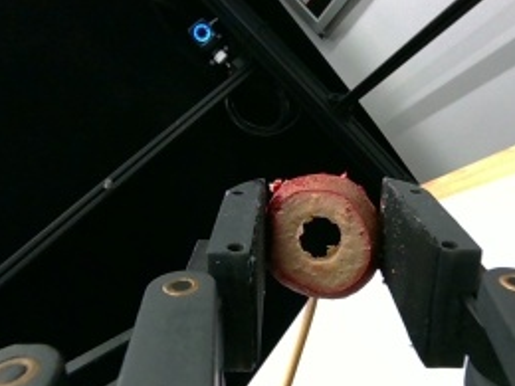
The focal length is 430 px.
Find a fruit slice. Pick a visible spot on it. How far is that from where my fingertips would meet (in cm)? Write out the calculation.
Where the fingertips would meet: pixel (322, 214), depth ~ 11.2 cm
Fruit slice: pixel (333, 198), depth ~ 8.6 cm
Forward = object depth - fingertip depth = 8.6 - 11.2 = -2.6 cm
Right of the fingertips ~ 0.0 cm
Down from the fingertips ~ -0.5 cm
Straight-line distance = sqrt(forward**2 + right**2 + down**2) = sqrt((-2.6)**2 + 0.0**2 + (-0.5)**2) = 2.6 cm
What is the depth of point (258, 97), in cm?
153.3
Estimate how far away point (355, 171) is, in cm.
151.9
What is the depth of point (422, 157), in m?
1.704
